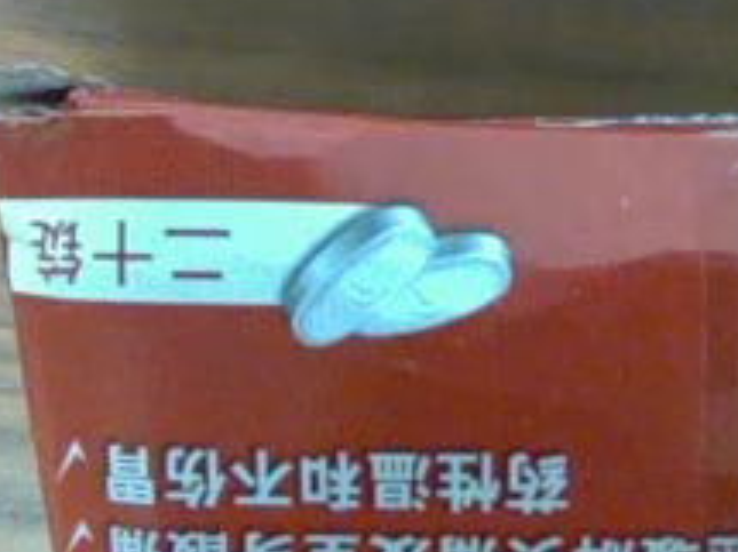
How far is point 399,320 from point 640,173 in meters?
0.02

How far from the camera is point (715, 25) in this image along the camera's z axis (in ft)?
0.38

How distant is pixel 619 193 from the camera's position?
0.199ft

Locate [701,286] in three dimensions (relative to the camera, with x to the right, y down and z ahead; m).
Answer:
(0.019, 0.001, 0.061)

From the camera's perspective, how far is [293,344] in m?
0.06

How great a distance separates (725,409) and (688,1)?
0.222ft

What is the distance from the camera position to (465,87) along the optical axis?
0.398ft

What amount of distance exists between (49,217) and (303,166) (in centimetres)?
1.4

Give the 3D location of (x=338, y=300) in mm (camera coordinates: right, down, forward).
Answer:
(-1, 1, 63)

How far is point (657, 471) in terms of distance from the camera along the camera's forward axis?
0.204 ft

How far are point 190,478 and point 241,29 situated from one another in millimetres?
70

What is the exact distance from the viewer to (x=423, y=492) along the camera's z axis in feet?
0.21

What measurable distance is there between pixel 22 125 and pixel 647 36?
0.244 ft

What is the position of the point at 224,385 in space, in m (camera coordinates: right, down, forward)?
(-0.008, 0.006, 0.064)

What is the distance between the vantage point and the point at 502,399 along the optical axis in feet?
0.20

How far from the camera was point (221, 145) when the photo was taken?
0.06 metres

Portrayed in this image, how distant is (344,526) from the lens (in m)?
0.06
